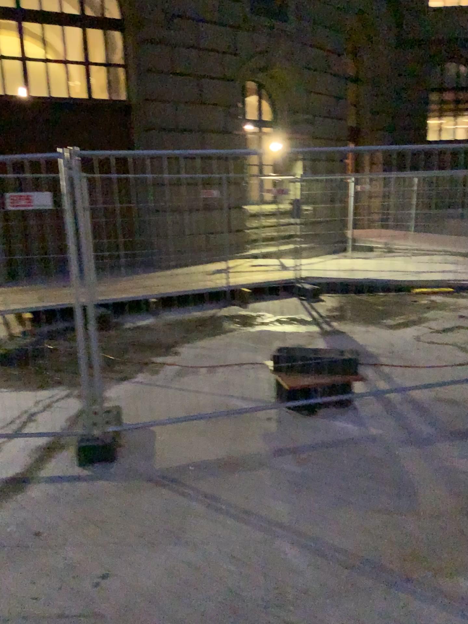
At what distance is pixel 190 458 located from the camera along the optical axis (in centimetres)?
334

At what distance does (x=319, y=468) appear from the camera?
316 centimetres

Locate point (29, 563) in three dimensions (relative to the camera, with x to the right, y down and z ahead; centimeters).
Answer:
(-95, 120, 240)

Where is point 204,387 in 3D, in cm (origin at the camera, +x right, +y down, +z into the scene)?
(-24, 71, 445)

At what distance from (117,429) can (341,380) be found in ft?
5.64

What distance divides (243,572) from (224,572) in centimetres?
9

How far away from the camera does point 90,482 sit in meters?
3.10

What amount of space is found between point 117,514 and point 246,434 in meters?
1.15

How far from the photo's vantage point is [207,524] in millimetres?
2645

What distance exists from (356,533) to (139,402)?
86.8 inches

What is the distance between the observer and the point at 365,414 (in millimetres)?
3893

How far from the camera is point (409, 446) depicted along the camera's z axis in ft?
11.2

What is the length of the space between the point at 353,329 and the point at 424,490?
1241mm

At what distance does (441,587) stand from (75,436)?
251 centimetres

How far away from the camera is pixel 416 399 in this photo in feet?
13.7

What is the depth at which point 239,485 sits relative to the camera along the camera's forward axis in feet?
9.82

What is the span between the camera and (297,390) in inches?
157

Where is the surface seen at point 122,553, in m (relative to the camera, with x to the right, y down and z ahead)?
(-0.52, 1.17, 2.44)
